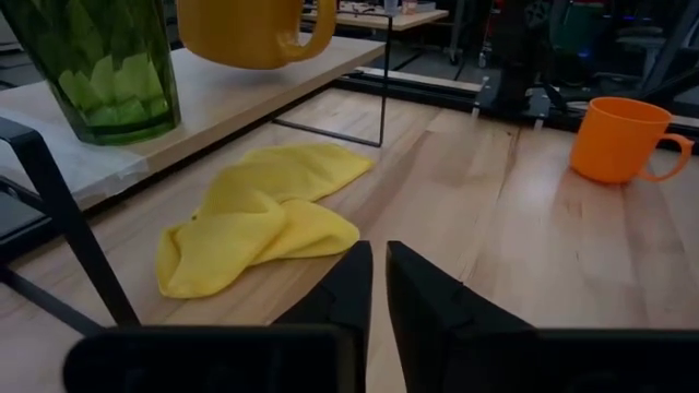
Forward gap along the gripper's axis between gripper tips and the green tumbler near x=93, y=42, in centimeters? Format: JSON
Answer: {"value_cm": 10.4}
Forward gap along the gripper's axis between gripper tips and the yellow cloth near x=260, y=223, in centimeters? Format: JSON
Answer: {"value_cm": 19.1}
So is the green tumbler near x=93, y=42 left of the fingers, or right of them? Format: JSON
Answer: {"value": "left"}
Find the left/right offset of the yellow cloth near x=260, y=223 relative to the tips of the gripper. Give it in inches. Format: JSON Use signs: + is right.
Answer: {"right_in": -3.6}
